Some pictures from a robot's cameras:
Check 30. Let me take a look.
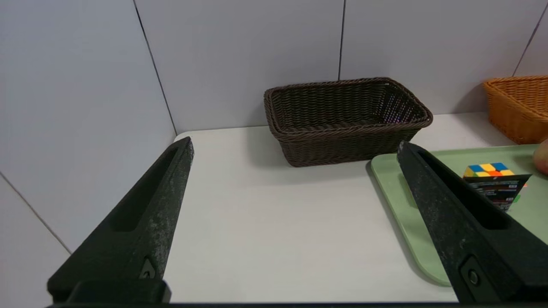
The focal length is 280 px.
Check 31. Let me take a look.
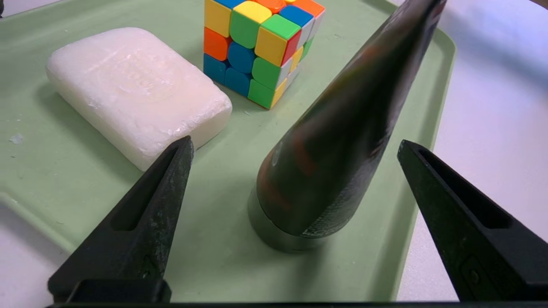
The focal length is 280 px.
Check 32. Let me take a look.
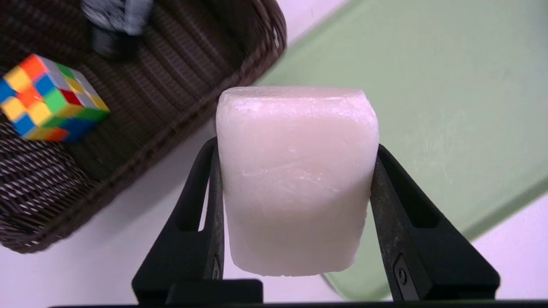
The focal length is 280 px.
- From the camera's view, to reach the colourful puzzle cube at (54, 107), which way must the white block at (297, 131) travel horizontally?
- left
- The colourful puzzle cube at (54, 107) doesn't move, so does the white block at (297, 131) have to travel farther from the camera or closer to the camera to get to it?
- farther
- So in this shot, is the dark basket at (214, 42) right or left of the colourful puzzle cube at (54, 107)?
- right
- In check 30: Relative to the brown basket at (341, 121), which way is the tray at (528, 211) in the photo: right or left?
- right
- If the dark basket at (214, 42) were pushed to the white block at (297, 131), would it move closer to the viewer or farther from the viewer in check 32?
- closer
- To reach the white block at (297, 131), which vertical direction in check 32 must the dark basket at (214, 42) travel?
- down
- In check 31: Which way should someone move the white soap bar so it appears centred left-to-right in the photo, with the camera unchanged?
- right
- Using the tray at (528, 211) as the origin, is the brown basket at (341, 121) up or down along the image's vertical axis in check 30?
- up
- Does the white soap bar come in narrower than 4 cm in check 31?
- no
